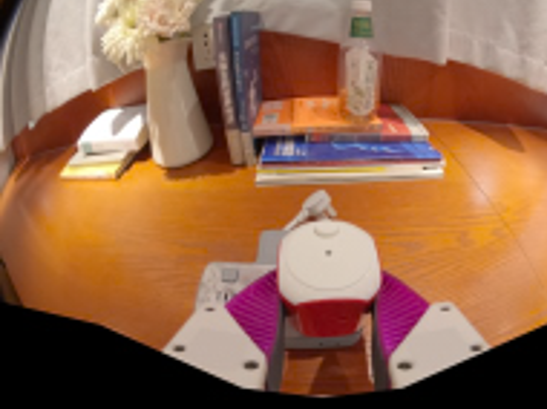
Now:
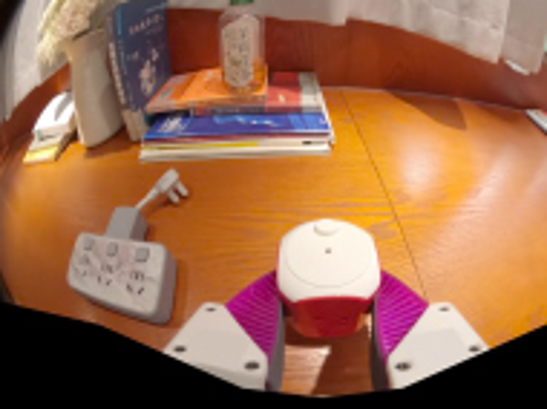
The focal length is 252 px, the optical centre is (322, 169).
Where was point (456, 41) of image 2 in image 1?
[519, 77]
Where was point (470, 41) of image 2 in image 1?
[530, 77]
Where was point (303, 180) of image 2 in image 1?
[432, 199]
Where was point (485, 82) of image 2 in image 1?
[530, 108]
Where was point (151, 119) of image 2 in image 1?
[257, 142]
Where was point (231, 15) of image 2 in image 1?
[352, 46]
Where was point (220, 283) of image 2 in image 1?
hidden
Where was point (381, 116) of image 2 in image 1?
[464, 144]
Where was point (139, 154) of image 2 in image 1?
[255, 176]
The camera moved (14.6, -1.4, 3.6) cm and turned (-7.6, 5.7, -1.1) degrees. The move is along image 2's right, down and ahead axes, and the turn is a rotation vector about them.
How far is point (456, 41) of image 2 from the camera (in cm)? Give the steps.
In image 1: (519, 77)
Lens distortion: too large to triangulate
Depth: about 35.0 cm
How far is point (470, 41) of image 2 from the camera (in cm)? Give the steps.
In image 1: (530, 77)
Lens distortion: too large to triangulate
Depth: about 32.8 cm
